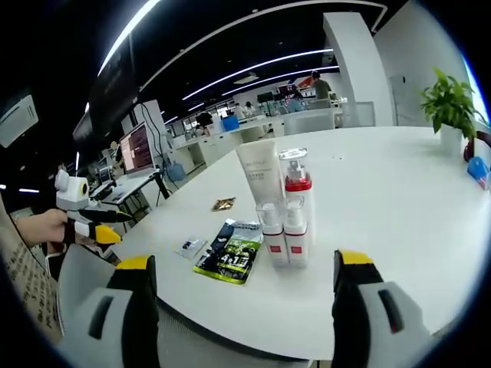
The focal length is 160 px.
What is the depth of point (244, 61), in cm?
352.8
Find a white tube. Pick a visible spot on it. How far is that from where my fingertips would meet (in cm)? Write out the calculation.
Where the fingertips would meet: pixel (257, 249), depth ≈ 12.8 cm
White tube: pixel (258, 156), depth ≈ 21.6 cm
Forward = object depth - fingertip depth = 21.6 - 12.8 = 8.8 cm
Right of the fingertips ≈ 0.7 cm
Down from the fingertips ≈ -9.1 cm
Straight-line distance = √(forward² + right² + down²) = √(8.8² + 0.7² + (-9.1)²) = 12.7 cm
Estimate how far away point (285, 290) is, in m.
0.190
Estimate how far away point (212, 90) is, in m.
4.852
